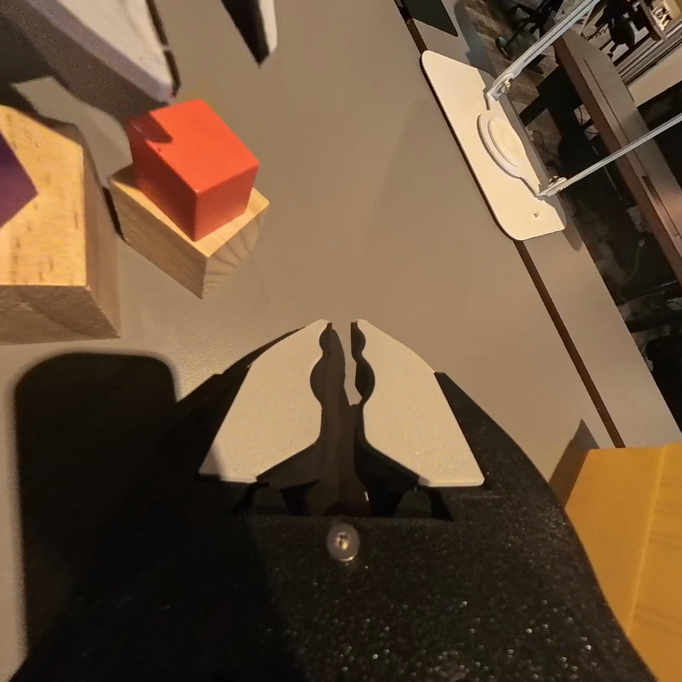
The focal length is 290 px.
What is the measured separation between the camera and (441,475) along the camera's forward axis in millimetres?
63

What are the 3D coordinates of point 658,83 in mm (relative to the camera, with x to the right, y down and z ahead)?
(4745, -3857, 4282)

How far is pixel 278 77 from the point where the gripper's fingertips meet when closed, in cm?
18.3

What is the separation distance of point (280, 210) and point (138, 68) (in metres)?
0.111

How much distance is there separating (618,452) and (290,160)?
1.095 feet

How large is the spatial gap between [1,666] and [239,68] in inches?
11.31

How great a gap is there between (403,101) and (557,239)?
241 mm

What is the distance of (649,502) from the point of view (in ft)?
0.600

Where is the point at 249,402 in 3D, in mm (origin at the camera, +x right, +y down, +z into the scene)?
(-26, 17, 80)

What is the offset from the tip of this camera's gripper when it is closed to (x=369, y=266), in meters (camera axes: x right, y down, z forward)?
(0.020, -0.039, 0.048)

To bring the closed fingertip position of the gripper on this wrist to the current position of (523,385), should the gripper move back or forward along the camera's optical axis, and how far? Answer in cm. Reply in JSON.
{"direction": "forward", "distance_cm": 9.3}

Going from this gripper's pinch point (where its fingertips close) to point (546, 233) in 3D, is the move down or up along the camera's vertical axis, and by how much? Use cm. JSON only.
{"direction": "up", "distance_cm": 11.5}

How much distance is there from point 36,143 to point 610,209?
1799 mm

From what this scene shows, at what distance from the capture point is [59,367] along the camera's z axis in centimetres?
10.5

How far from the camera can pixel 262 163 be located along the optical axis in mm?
172

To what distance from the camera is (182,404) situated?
12.0 cm

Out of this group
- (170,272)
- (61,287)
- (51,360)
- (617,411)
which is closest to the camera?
(61,287)

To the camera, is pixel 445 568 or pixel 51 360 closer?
pixel 445 568

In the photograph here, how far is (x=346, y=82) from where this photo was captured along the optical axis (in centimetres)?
23.1

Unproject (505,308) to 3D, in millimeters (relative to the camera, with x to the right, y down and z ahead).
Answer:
(145, -29, 253)

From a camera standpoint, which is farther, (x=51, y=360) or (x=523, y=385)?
(x=523, y=385)

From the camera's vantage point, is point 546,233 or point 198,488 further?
point 546,233

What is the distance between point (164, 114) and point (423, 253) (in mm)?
179

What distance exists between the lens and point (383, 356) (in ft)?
0.325

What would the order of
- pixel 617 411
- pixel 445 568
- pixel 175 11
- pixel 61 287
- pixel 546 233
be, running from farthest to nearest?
pixel 546 233 > pixel 617 411 > pixel 175 11 > pixel 61 287 > pixel 445 568

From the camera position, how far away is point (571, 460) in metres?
0.240

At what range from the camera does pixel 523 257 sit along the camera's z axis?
301 mm
